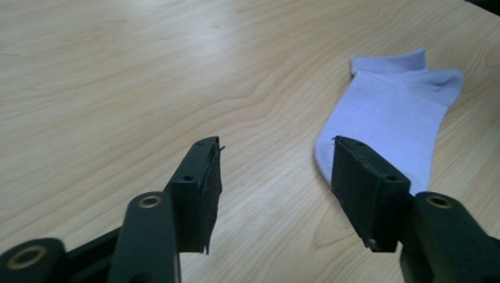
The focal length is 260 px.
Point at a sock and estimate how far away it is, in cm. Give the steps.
Position in the image: (400, 97)
Opposite edges: (338, 103), (435, 137)
Size in the image = sqrt((435 - 338)^2 + (137 - 103)^2) = 103 px
Physical size ≈ 8.1 cm
Depth = focal length * physical size / size in the image = 260 * 8.1 / 103 = 20.4 cm
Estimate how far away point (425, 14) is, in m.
0.311
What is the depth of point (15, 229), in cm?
14.9
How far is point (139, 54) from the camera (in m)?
0.236
